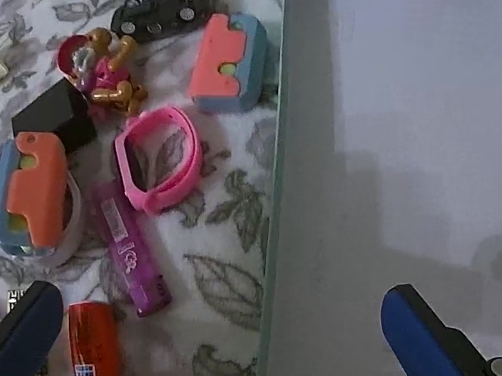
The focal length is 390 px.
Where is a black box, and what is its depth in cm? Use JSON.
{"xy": [56, 113], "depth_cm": 22.6}
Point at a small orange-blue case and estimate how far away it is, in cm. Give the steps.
Location: (229, 64)
Edges: (195, 58), (264, 68)
Size in pixels = sqrt((264 - 195)^2 + (68 - 58)^2) = 70 px
Physical size: about 4.3 cm
Distance from the camera = focal length * physical size / size in pixels = 390 * 4.3 / 70 = 24.0 cm
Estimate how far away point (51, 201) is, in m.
0.188
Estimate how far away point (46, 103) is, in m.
0.233
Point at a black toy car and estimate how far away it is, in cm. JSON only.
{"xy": [161, 11], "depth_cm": 25.7}
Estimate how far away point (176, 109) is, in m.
0.225
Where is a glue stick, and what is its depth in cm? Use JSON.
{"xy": [92, 357], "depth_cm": 16.6}
